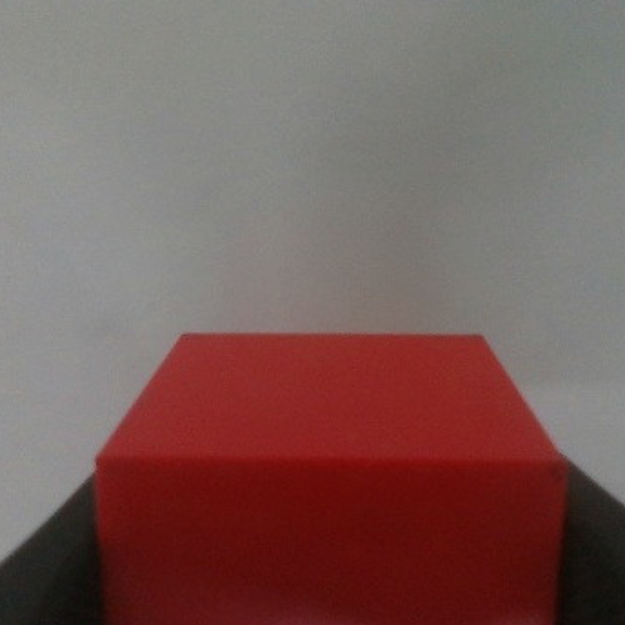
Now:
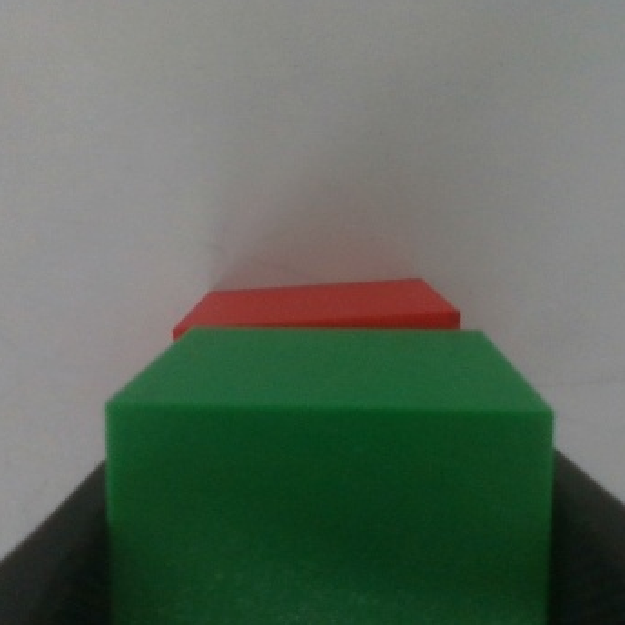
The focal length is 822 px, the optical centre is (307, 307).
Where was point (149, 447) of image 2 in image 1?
moved
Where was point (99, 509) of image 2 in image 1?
on the gripper
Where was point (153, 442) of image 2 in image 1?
moved
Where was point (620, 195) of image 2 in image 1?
out of view
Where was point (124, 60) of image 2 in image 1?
out of view
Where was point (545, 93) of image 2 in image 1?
out of view
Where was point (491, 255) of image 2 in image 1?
out of view
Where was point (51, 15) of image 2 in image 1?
out of view
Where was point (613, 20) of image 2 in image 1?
out of view
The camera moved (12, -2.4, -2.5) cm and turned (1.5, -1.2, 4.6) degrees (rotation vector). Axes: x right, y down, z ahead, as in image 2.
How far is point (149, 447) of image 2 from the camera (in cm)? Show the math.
Same point in image 1: it moved, so can't triangulate
Depth ≈ 9.9 cm
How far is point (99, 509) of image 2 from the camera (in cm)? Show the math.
Same point in image 1: it moves with the camera, so can't triangulate
Depth ≈ 9.9 cm
